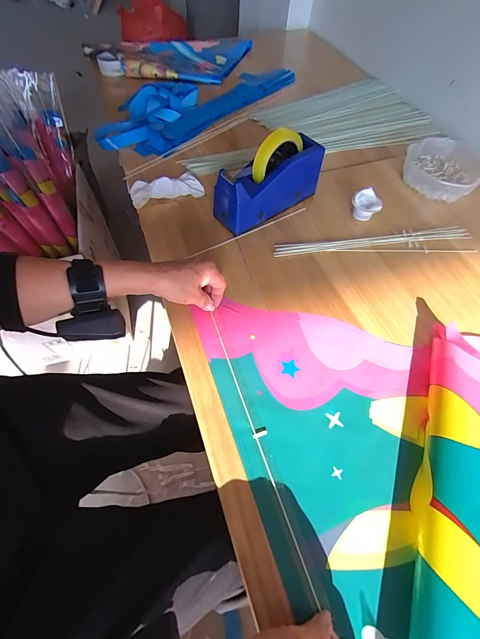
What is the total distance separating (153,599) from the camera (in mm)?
297

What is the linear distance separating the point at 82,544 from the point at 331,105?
1.04 m

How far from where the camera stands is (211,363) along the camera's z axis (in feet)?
1.35

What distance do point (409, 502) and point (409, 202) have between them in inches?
21.70

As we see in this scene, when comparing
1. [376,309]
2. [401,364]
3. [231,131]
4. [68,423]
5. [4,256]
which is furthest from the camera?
[231,131]

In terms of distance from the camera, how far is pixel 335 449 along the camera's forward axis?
361 millimetres

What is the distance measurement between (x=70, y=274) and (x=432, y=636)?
48.3cm

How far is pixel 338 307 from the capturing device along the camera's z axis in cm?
46.8

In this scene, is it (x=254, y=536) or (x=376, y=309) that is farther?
(x=376, y=309)

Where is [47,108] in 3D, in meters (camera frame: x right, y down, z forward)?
(-0.466, -0.512, 0.729)

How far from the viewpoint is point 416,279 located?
506 millimetres

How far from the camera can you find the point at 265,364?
1.353ft

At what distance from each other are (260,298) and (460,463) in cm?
31.5

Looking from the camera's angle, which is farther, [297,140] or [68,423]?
[297,140]

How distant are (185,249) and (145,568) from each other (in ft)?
1.43

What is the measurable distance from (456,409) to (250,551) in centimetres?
28.1

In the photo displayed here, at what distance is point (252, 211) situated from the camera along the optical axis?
0.52m

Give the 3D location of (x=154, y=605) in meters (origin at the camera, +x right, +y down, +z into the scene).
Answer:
(-0.083, 0.277, 0.293)

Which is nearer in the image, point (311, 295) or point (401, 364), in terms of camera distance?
point (401, 364)

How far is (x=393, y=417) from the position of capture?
383 millimetres

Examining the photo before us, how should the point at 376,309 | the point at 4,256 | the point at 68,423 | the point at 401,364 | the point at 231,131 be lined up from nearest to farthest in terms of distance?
the point at 4,256 → the point at 68,423 → the point at 401,364 → the point at 376,309 → the point at 231,131

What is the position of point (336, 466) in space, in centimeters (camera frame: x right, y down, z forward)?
(11.2, 17.2, 35.2)

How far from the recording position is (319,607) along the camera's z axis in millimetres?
287
